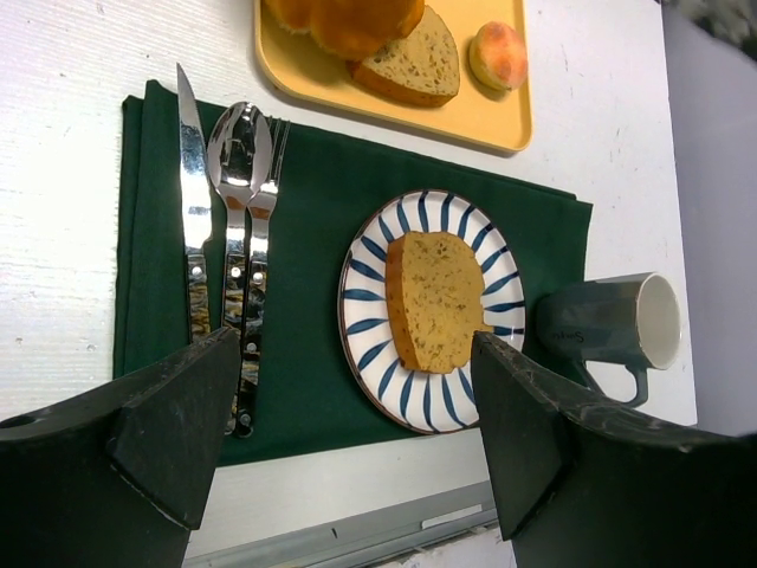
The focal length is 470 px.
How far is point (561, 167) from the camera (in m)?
0.542
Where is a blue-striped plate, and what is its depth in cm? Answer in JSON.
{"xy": [427, 402], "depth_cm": 38.0}
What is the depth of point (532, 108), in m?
0.522
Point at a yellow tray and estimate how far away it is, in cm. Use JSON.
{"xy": [479, 117], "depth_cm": 46.7}
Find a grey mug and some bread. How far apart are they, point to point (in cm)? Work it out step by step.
Grey mug: pixel (621, 320), depth: about 38.8 cm
Bread: pixel (434, 278), depth: about 36.7 cm
Gap in the image plane: about 16.4 cm
Depth gap = 38.8 - 36.7 = 2.1 cm
Distance = sqrt(gap in the image plane^2 + depth gap^2) = sqrt(16.4^2 + 2.1^2) = 16.5 cm
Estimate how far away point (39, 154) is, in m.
0.262
